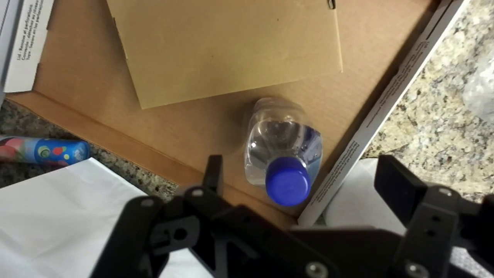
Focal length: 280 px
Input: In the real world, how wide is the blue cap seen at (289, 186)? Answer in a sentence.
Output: I'd estimate 3.0 centimetres.
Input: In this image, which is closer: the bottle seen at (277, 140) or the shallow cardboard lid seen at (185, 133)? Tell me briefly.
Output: The bottle, by the look of it.
